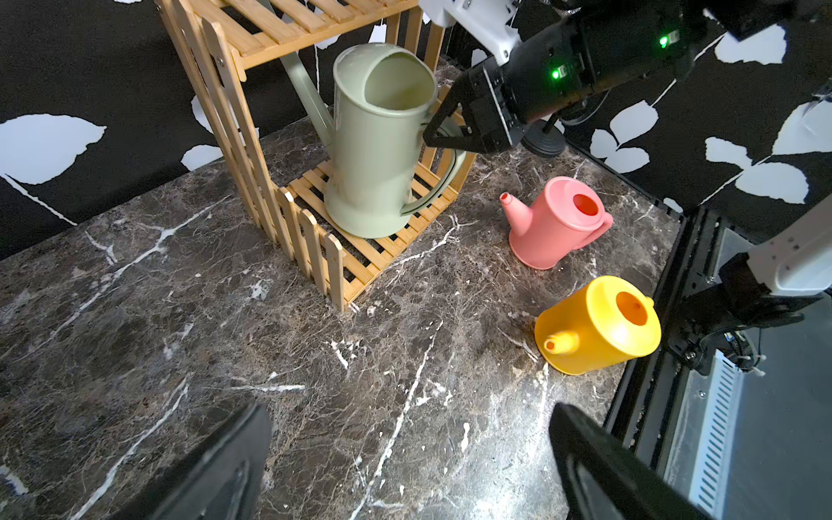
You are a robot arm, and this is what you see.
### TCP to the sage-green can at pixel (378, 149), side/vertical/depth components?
Shift 3.4 cm left, 3.6 cm up and 28.0 cm forward.

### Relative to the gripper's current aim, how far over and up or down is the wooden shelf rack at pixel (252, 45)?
Shift it 11.6 cm left and 11.9 cm up.

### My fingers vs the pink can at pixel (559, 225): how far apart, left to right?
21.9 cm right, more or less.

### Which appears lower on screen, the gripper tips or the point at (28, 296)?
The gripper tips are lower in the picture.

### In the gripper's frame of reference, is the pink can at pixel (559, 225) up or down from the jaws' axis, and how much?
The TCP, moving up or down in the gripper frame to center on the pink can at pixel (559, 225), needs to go 7.1 cm down.

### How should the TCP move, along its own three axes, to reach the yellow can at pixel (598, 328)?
The fingertips will meet the yellow can at pixel (598, 328) after a gripper-frame move of 22.0 cm right, 13.8 cm down and 20.0 cm forward.

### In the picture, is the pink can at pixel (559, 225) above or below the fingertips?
In the picture, the pink can at pixel (559, 225) is above the fingertips.

